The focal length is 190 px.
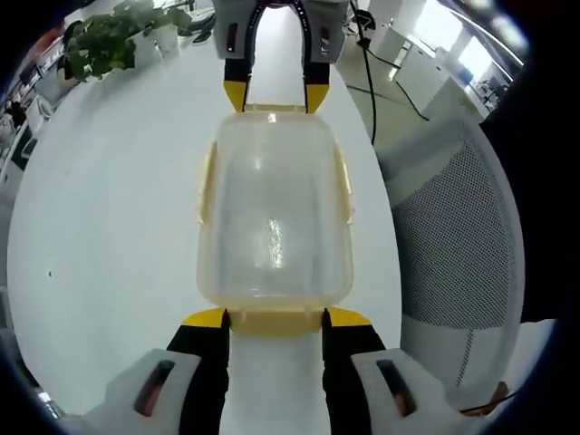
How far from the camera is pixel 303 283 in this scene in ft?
0.581

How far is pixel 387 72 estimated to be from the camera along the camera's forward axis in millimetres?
1978

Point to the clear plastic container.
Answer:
[272, 213]

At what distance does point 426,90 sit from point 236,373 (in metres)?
2.788

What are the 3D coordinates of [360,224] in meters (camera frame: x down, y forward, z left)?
(0.006, 0.228, -0.091)

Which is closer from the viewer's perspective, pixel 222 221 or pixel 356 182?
pixel 222 221

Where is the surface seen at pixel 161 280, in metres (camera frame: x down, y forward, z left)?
(0.069, 0.176, 0.142)

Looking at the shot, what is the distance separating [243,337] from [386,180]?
30.7 cm

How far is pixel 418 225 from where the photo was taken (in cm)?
24.4

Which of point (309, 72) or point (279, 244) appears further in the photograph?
point (279, 244)

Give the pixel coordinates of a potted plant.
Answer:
(100, 41)

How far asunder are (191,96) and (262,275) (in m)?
0.331

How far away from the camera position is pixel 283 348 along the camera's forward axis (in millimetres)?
171

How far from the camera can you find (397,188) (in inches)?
10.76

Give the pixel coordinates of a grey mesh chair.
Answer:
(453, 227)

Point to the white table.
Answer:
(109, 181)

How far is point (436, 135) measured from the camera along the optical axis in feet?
0.613

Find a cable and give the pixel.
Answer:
(367, 63)

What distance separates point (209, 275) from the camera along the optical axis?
173 millimetres

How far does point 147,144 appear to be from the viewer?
0.227 metres

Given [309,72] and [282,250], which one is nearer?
[309,72]

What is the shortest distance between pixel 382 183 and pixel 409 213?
0.217ft
